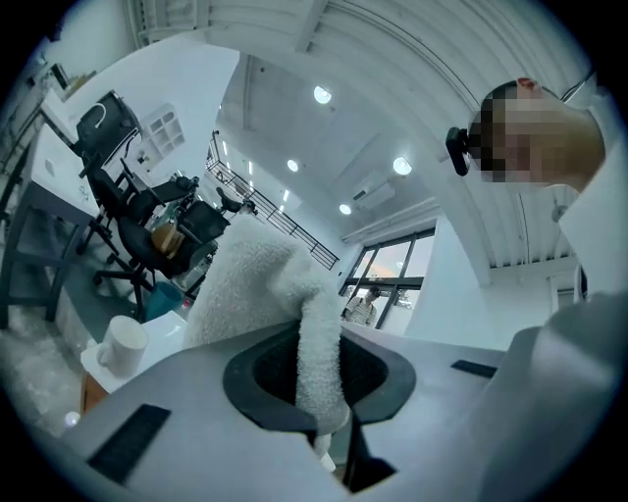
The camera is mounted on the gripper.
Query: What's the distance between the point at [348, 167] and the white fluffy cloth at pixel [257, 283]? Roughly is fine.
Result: 508 centimeters
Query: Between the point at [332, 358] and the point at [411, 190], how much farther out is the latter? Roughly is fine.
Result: 375 centimeters
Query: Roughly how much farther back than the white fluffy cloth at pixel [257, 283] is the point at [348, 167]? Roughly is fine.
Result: 420 centimeters
